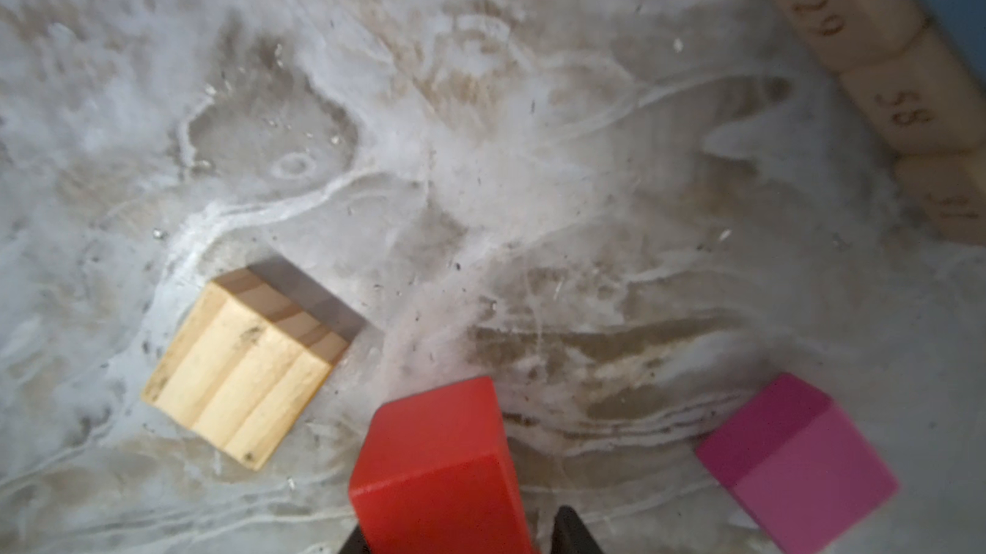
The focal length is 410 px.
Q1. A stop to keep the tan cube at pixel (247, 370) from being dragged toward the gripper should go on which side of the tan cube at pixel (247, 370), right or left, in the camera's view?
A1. right

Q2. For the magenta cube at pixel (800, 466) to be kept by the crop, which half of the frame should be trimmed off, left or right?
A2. left

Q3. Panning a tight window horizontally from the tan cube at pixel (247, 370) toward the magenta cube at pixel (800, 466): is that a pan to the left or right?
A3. right

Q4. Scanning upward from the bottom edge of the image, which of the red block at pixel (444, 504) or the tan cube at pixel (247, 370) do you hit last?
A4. the tan cube

